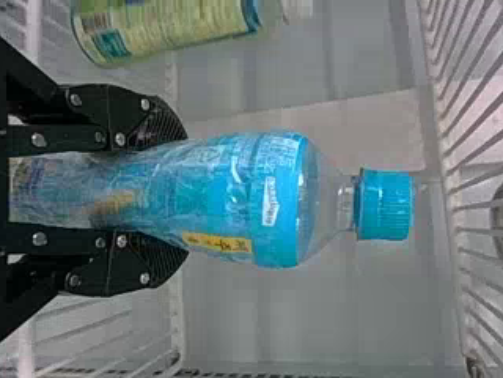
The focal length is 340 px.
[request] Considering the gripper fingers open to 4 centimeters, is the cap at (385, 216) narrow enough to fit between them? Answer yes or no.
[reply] Yes.
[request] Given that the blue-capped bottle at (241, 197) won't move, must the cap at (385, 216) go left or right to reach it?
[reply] left
